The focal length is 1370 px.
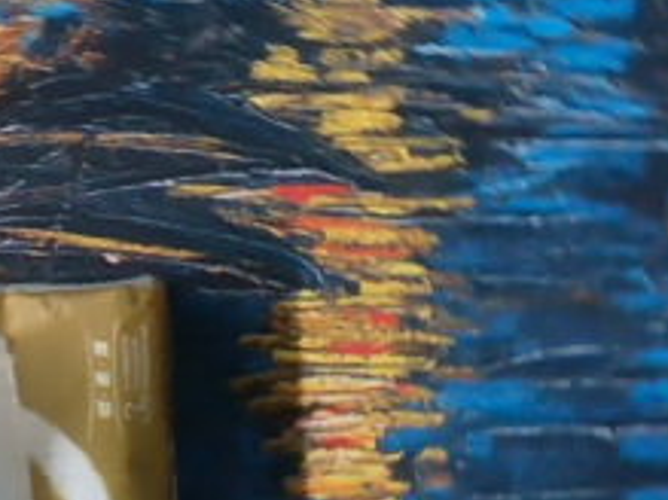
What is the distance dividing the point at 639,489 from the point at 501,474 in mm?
37

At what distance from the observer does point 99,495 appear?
343mm

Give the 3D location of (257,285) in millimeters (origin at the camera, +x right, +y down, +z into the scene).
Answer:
(-22, 10, 404)

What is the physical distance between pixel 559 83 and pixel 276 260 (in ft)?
0.315

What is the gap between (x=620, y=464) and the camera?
0.412 meters

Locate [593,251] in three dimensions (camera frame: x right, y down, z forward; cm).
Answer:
(7.2, 0.0, 41.2)

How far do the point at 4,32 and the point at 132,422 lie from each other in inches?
5.08

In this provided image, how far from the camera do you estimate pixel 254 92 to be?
405 mm

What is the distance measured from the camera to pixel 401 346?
407mm

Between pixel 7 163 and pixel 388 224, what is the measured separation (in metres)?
0.113

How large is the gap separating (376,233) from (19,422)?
123 mm

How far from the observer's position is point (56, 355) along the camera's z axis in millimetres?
345

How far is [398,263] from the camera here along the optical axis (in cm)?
40.7

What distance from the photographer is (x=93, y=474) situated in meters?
0.344

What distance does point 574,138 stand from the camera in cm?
41.3

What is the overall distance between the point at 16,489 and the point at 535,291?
0.528 feet

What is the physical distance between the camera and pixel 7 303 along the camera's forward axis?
347mm

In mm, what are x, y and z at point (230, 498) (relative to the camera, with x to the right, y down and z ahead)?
(-30, 71, 401)
